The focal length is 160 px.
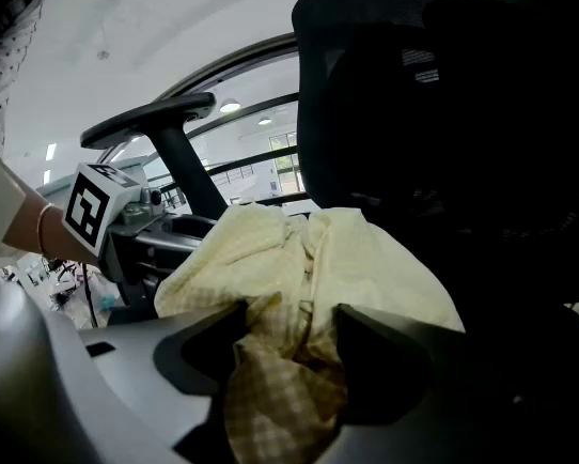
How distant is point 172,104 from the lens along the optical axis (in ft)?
0.578

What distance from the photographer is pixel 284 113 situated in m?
5.343

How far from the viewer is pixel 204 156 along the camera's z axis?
503.8 centimetres

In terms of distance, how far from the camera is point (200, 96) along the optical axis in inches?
7.67

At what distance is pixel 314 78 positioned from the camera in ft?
0.708

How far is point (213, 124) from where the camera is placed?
0.515 meters

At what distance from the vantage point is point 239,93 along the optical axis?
4077 millimetres

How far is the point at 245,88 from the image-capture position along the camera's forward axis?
391.0 cm

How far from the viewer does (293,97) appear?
43.9 cm

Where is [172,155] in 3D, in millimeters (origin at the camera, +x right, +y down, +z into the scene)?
(-204, -131, 223)
